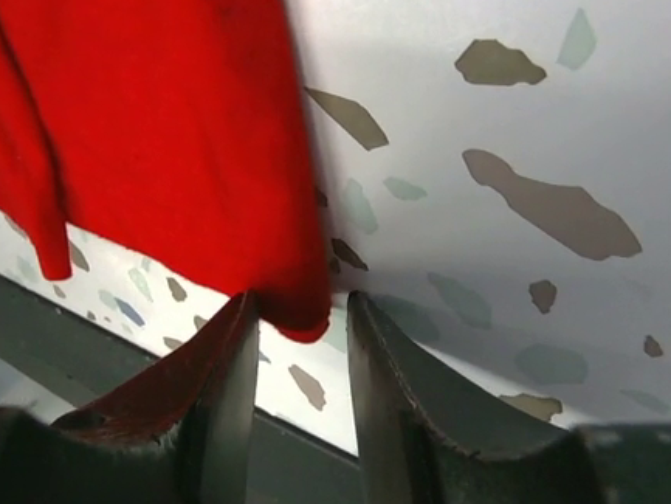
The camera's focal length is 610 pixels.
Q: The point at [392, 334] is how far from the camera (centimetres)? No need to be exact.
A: 11 centimetres.
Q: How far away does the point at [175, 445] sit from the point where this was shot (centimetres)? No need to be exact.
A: 6 centimetres.
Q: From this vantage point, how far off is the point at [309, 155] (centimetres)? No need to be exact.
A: 13 centimetres.
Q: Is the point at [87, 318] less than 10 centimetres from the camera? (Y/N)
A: N.
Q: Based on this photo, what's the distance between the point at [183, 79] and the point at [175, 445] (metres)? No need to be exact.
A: 0.08 metres.
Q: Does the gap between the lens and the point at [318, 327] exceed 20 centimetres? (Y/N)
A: N.
